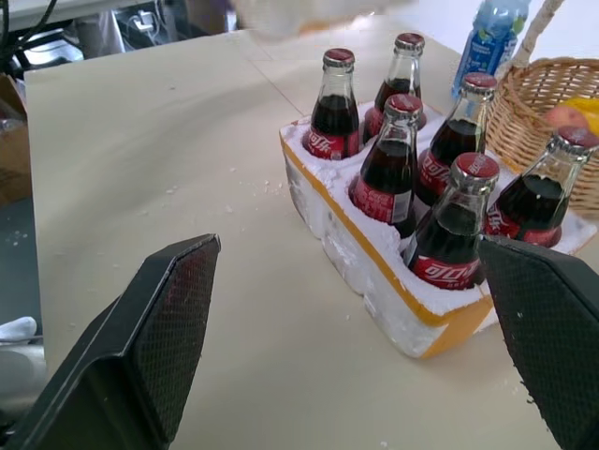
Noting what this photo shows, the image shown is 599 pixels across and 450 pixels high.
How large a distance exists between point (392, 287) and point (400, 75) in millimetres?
212

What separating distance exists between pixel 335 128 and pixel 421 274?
157 mm

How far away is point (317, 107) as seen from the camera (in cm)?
34.7

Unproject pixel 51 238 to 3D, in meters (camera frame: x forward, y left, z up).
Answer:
(0.425, 0.285, -0.017)

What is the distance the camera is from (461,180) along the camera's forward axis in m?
0.22

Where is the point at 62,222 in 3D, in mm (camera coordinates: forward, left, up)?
(441, 281, 2)

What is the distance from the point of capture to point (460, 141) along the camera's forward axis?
0.996 ft

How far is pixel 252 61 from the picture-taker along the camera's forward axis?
708 millimetres

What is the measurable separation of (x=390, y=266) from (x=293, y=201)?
17.3 cm

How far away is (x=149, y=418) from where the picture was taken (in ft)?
0.21

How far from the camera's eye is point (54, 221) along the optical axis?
17.42 inches

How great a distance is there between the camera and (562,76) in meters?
0.49

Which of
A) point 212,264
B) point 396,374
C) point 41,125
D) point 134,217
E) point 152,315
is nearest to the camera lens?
point 152,315

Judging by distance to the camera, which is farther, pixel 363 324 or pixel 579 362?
pixel 363 324

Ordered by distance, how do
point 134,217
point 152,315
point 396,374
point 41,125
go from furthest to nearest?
point 41,125 → point 134,217 → point 396,374 → point 152,315

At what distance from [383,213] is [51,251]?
0.37m

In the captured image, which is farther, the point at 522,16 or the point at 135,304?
the point at 522,16

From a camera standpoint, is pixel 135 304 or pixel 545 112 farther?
pixel 545 112

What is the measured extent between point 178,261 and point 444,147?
0.949ft

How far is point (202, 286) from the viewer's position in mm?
88

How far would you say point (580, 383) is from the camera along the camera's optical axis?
0.209ft

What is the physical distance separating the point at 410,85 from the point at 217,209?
0.831ft

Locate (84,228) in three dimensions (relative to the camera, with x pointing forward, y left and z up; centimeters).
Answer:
(43.3, 24.9, -0.5)
